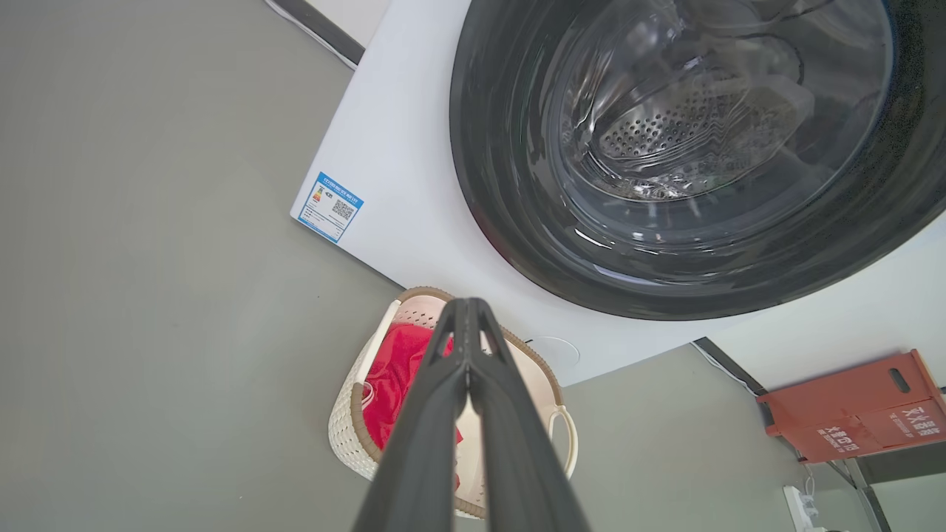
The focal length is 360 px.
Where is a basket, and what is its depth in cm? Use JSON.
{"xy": [415, 309], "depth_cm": 50.0}
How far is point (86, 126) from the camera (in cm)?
46.2
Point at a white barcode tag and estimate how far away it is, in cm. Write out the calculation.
Location: (333, 205)
Endpoints: (309, 195), (350, 222)
Span in pixels = √((350 − 309)² + (222 − 195)²) = 49 px
Physical span ≈ 7.1 cm
Distance from the camera = focal length × physical span / span in pixels = 360 × 7.1 / 49 = 52.2 cm
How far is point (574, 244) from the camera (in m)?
0.469
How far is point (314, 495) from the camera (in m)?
0.408
